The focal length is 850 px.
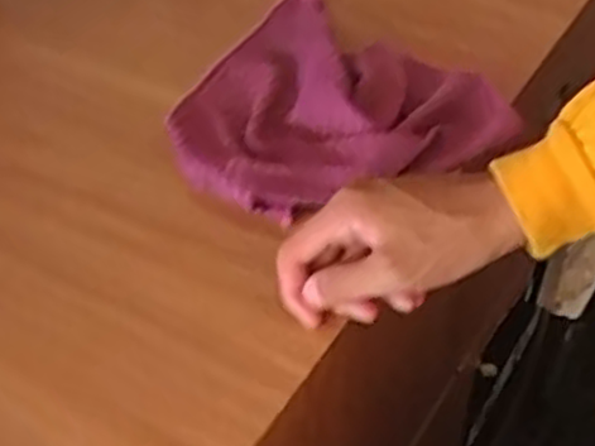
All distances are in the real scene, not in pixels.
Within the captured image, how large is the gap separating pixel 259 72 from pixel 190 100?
5.9cm

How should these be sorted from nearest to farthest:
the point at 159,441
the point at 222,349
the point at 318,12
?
the point at 159,441, the point at 222,349, the point at 318,12

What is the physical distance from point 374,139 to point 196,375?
200 millimetres

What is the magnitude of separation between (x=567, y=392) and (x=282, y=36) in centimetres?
100.8

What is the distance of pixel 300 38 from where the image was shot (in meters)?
0.68

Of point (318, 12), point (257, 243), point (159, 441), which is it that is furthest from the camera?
point (318, 12)

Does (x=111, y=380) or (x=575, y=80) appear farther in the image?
(x=575, y=80)

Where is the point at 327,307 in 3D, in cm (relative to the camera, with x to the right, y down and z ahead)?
(1.7, 4.6, 46.5)

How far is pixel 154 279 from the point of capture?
515 millimetres

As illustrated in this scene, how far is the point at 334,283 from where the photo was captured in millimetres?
453

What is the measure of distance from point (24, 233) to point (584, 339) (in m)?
1.17

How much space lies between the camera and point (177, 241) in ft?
1.77

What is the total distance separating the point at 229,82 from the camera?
644 millimetres

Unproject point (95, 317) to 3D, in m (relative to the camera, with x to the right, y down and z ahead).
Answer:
(-0.120, 0.056, 0.497)

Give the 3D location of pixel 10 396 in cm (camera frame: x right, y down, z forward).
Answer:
(-15.8, 9.5, 45.9)

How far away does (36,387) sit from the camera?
463 mm

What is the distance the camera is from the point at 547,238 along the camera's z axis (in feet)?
1.45

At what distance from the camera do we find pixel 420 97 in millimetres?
594

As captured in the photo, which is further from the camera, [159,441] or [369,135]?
[369,135]

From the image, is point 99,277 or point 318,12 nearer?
point 99,277

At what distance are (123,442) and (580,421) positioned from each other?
119.2 cm

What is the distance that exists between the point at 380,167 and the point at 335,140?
39 mm

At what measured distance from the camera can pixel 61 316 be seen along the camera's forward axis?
0.50 meters
